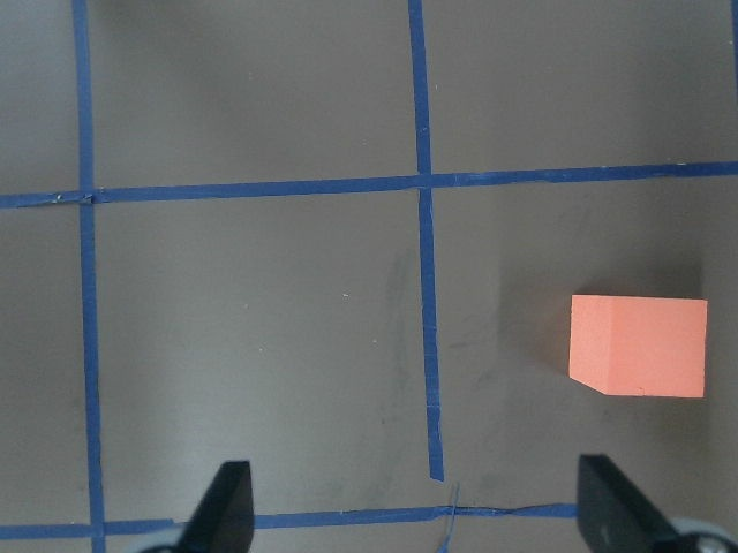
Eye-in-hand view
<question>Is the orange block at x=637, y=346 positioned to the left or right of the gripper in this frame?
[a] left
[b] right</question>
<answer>b</answer>
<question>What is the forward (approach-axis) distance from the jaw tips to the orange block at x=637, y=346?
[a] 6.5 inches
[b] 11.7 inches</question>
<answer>a</answer>
